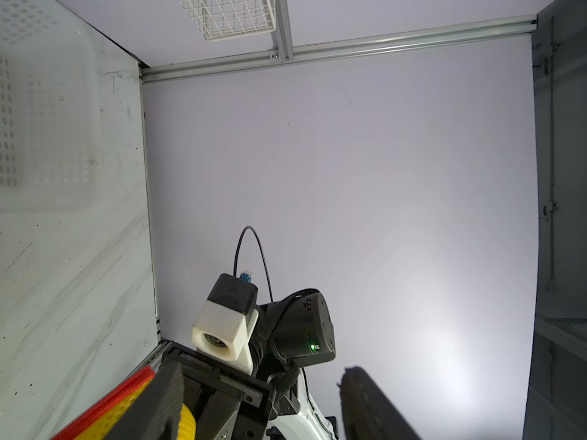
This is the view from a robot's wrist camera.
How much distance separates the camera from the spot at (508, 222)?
About 28.7in.

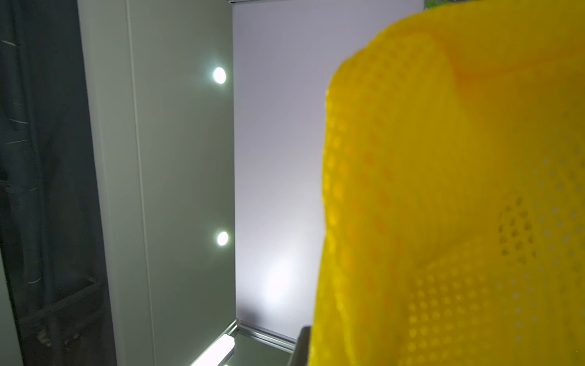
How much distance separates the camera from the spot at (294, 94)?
About 30.5in.

